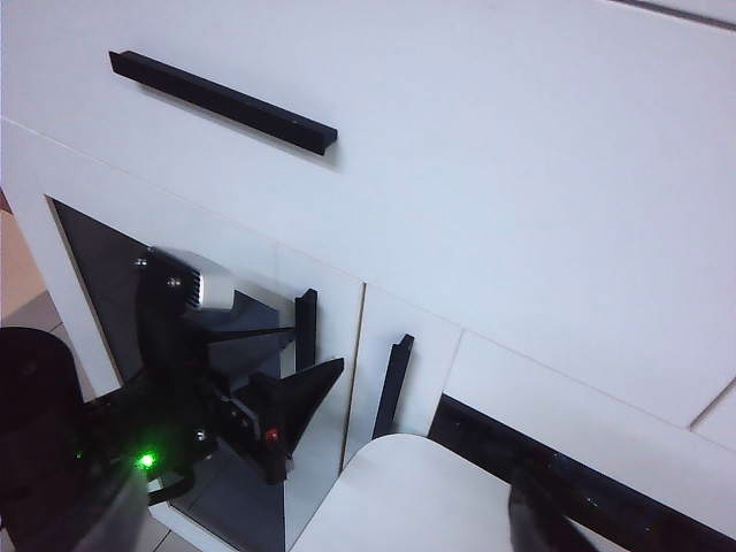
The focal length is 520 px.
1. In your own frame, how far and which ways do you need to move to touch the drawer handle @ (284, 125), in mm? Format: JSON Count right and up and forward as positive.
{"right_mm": -43, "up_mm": 5, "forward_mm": 211}
